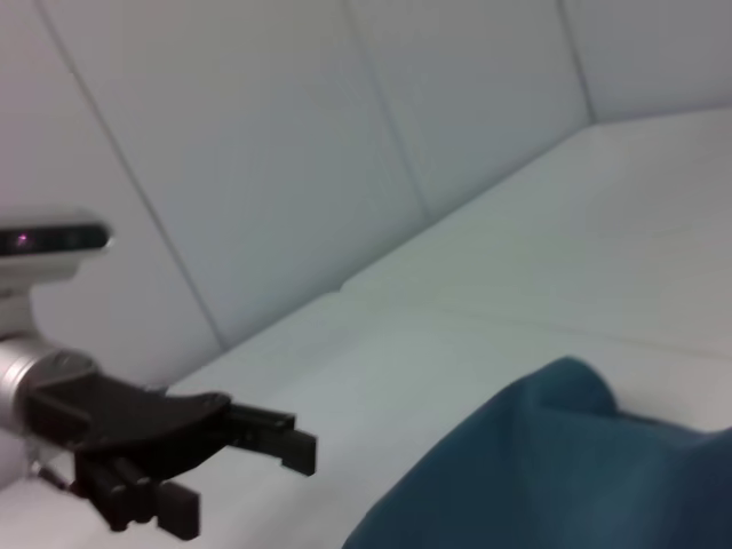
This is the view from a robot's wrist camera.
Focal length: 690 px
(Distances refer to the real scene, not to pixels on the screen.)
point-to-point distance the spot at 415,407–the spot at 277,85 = 54 cm
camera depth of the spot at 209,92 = 91 cm
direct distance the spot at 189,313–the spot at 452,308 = 39 cm
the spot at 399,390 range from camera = 65 cm
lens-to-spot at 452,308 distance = 77 cm
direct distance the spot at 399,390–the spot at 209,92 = 50 cm
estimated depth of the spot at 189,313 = 95 cm
